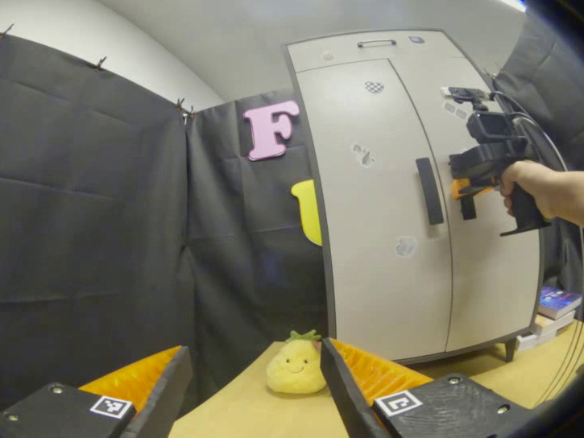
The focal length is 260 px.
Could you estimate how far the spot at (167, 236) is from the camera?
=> about 1071 millimetres
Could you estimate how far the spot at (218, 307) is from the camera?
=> about 1156 millimetres
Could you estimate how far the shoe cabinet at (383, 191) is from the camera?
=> about 529 millimetres
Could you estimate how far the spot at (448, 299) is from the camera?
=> about 460 millimetres
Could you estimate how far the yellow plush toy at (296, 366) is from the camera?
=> about 646 millimetres
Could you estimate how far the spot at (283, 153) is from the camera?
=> about 1196 millimetres
